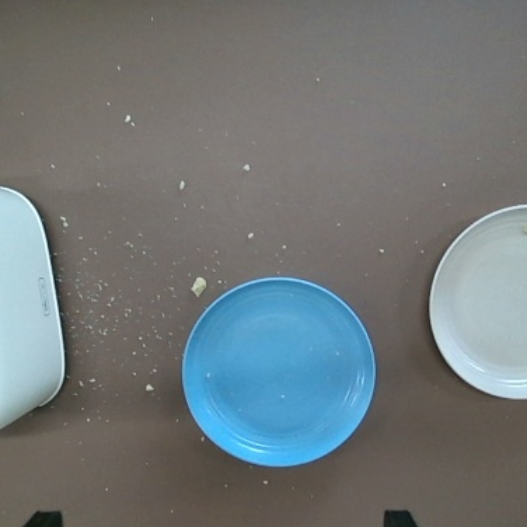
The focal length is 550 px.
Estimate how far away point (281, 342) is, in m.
0.568
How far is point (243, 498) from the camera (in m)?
0.595
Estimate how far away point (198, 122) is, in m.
0.551
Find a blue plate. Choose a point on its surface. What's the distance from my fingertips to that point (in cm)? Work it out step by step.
Where the fingertips would meet: pixel (225, 522), depth ≈ 16.4 cm
Blue plate: pixel (278, 356), depth ≈ 57.1 cm
Ahead = object depth − fingertip depth = 57.1 − 16.4 = 40.7 cm
Right of the fingertips ≈ 3.0 cm
Down from the fingertips ≈ -2.1 cm
Distance = √(ahead² + right² + down²) = √(40.7² + 3.0² + (-2.1)²) = 40.9 cm
